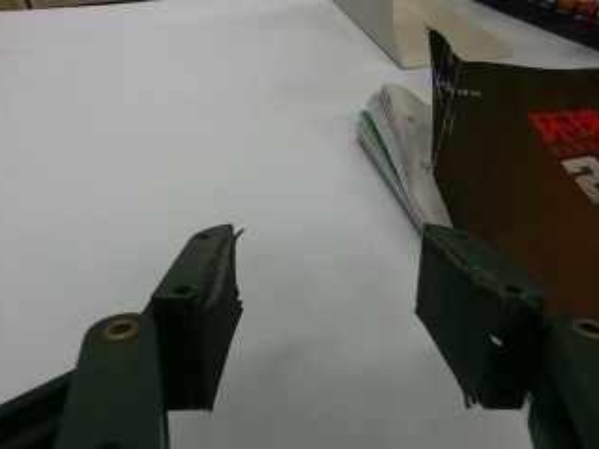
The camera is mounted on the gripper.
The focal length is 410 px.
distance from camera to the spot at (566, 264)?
14.1 centimetres
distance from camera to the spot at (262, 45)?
27.4 centimetres
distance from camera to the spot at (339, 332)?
12.8 centimetres
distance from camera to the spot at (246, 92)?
23.1 centimetres
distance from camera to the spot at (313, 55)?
26.5 centimetres
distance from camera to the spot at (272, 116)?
21.4 centimetres
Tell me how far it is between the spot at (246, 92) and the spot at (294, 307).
14.4 centimetres
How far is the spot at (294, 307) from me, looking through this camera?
13.4 centimetres
